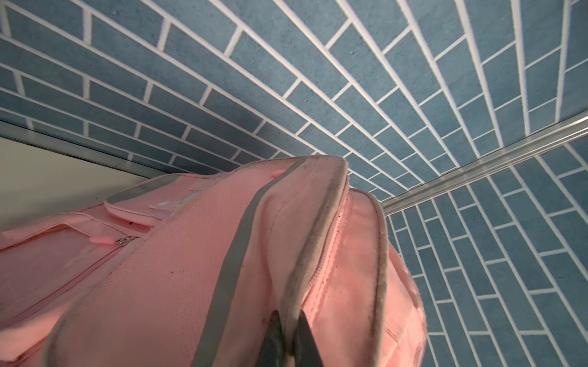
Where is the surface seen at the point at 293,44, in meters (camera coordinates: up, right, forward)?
(0.176, 0.009, 0.249)

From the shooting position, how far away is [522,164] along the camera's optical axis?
46.1 centimetres

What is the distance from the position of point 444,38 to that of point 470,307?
1.694 feet

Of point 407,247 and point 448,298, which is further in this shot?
point 407,247

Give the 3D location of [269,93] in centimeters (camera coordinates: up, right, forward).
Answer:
(14.6, -2.5, 30.0)

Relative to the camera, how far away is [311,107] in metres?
0.328

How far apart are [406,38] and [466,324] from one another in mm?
563

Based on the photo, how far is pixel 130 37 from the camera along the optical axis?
23.0 centimetres

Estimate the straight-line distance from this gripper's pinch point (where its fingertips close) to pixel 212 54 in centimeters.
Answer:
28.2

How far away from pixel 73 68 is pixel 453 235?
0.773m

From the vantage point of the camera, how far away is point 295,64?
26.9 centimetres

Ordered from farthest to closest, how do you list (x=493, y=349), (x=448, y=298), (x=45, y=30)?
1. (x=448, y=298)
2. (x=493, y=349)
3. (x=45, y=30)

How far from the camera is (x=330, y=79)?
291 millimetres

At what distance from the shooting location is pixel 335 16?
228 millimetres

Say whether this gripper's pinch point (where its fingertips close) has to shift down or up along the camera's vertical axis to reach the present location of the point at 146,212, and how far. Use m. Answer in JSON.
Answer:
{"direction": "up", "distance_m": 0.035}

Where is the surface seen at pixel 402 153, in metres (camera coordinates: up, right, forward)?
(0.096, 0.257, 0.453)

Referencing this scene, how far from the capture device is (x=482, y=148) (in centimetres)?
46.5

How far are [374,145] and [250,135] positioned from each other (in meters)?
0.249

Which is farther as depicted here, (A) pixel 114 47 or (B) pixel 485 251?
(B) pixel 485 251

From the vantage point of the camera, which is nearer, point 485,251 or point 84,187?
point 84,187

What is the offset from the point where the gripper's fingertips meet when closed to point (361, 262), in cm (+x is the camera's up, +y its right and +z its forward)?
(2.0, 4.1, 1.6)

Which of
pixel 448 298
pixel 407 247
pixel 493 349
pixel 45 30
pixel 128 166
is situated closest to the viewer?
pixel 45 30

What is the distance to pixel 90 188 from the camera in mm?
326

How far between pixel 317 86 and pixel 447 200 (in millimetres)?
487

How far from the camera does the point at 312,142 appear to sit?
39.6 cm

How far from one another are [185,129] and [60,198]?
0.197 meters

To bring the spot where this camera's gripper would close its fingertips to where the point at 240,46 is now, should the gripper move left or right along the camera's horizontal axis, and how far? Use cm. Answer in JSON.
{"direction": "left", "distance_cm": 5.3}
